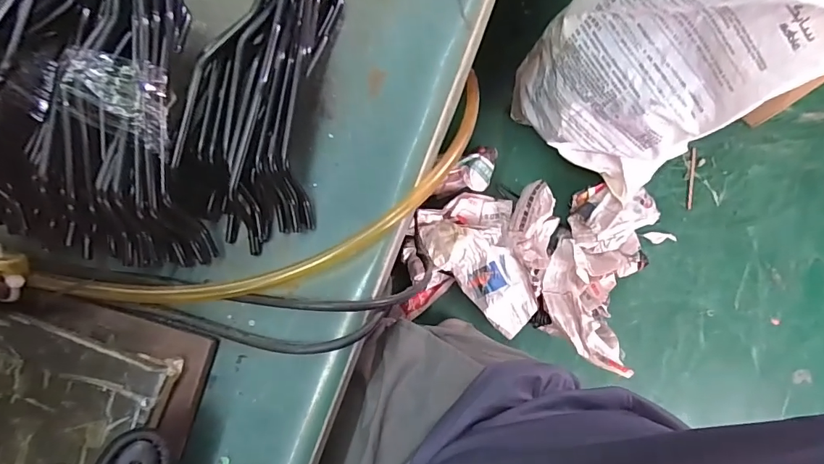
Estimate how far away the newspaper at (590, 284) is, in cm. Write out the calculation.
Endpoints: (642, 190), (612, 373)
Actual size: about 41.9 cm
Apparent size = sqrt((642 - 612)^2 + (373 - 190)^2) = 185 px
Focal length: about 450 px
Distance from the camera = focal length * actual size / apparent size = 450 * 41.9 / 185 = 101.9 cm
